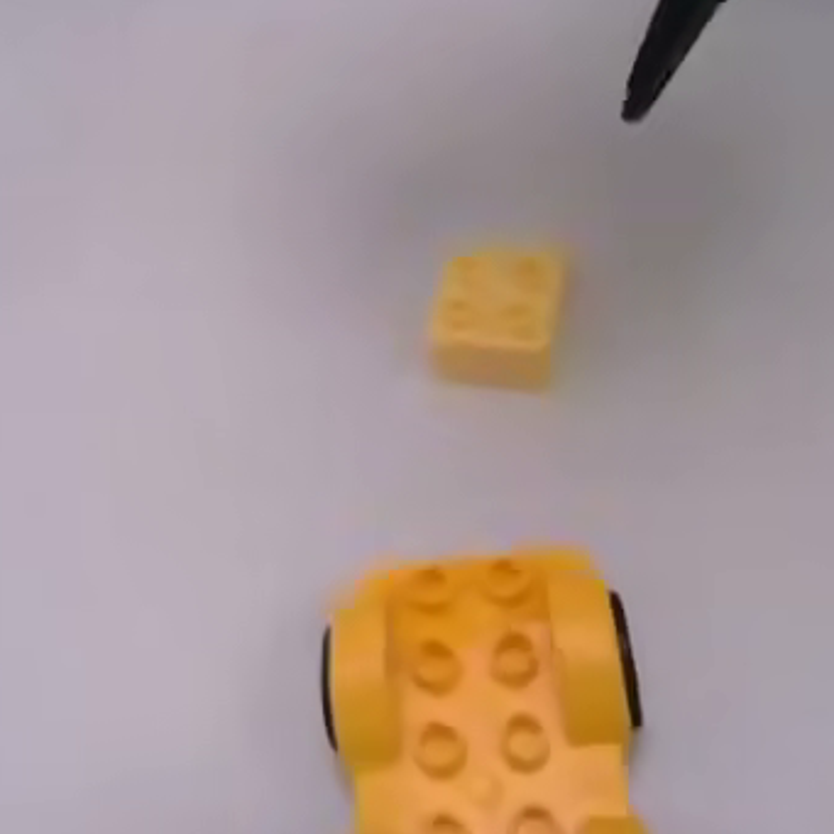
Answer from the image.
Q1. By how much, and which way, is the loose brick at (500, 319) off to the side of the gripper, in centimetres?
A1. 2.1 cm to the right

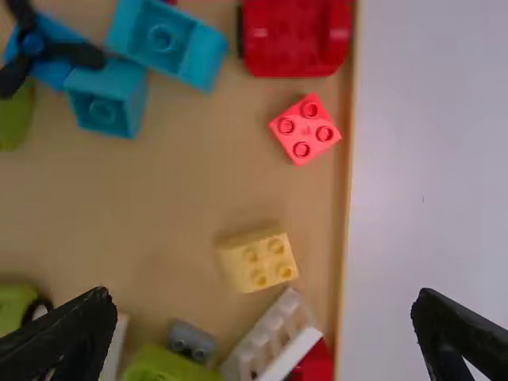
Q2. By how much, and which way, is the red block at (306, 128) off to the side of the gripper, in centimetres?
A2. 2.6 cm to the right

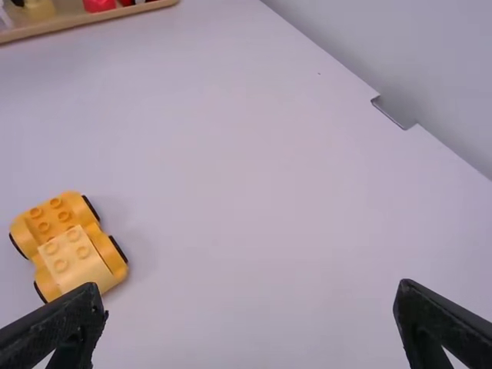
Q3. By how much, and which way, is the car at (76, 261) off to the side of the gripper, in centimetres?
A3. 12.1 cm to the left

